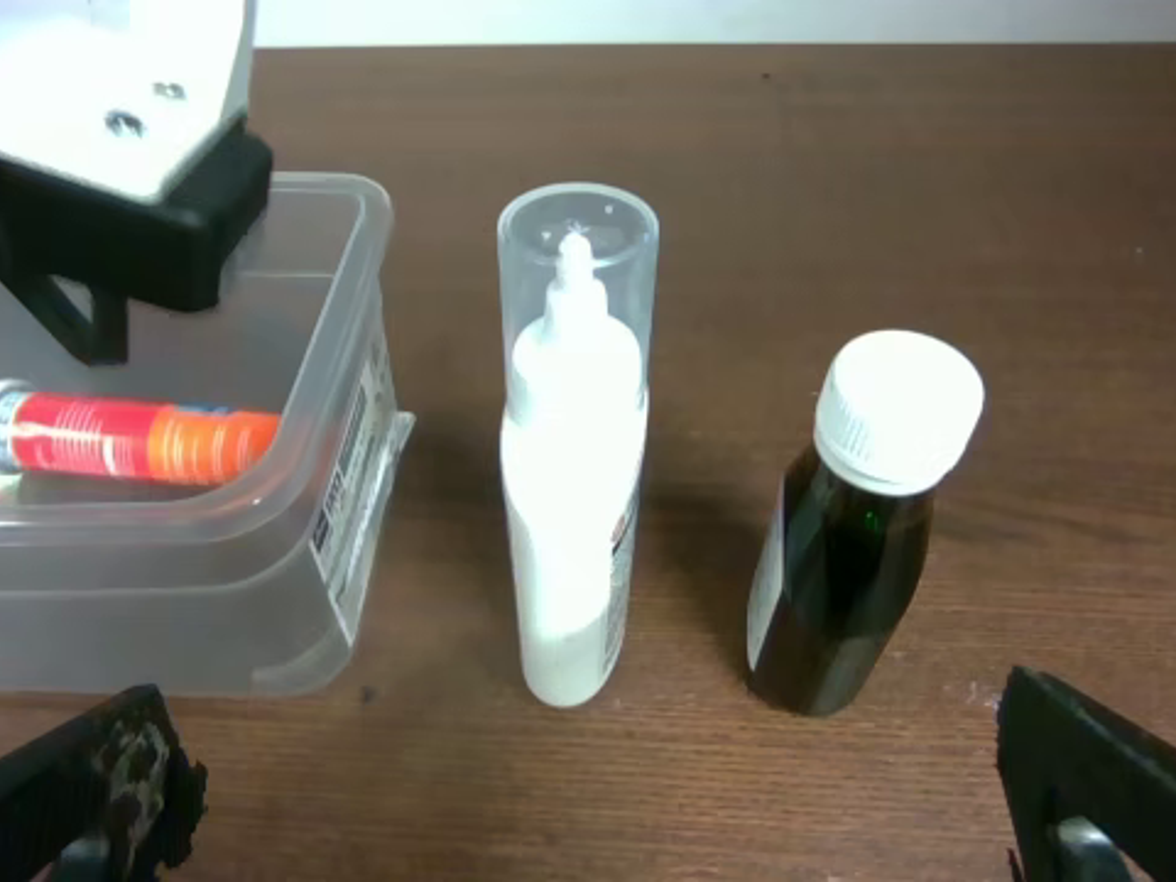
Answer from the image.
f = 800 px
Looking at the white spray bottle located at (574, 530) and the orange tube located at (121, 442), what sits nearer the lens is the white spray bottle.
The dark green bottle located at (851, 562) is roughly 3.4 centimetres across.
In the real scene, the white spray bottle located at (574, 530) and the dark green bottle located at (851, 562) are separated by 6.3 centimetres, point to point.
The scene depth at the container located at (69, 623) is 18.7 centimetres.
Along the camera's viewing axis, the dark green bottle located at (851, 562) is 17.7 centimetres out.
